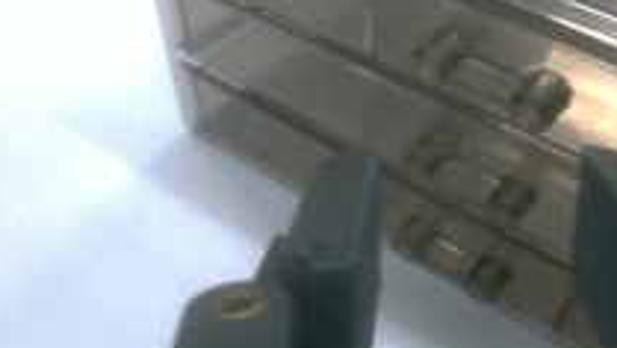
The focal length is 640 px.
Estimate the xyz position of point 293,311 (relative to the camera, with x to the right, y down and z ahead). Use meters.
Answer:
(-0.001, 0.015, 0.072)

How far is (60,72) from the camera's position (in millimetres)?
284

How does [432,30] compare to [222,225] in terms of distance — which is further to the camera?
[222,225]

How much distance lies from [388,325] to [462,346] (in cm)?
2.3

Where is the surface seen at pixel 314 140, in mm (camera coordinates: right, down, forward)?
(3, -11, 207)

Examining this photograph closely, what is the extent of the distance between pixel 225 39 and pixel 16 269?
9.8cm

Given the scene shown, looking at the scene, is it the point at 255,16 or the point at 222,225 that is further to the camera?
the point at 222,225

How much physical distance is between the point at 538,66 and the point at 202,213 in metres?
0.13

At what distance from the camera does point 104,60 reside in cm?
28.9

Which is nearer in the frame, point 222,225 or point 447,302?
point 447,302

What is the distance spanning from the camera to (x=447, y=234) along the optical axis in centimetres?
19.1

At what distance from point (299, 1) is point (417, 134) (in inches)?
1.89

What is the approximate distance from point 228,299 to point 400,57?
104mm

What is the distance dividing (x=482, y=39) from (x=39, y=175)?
171 millimetres

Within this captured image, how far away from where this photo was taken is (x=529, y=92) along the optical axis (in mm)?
140

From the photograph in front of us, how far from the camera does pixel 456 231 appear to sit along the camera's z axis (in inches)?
7.37

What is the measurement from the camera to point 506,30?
0.447 feet

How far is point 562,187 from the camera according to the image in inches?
5.96

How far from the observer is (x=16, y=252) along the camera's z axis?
0.22 m

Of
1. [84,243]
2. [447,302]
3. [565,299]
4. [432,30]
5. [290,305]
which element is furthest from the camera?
[84,243]

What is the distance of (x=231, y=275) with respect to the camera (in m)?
0.21

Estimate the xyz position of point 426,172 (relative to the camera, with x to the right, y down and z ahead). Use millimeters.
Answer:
(34, 0, 180)

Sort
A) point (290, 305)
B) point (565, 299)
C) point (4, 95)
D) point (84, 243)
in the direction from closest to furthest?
point (290, 305), point (565, 299), point (84, 243), point (4, 95)
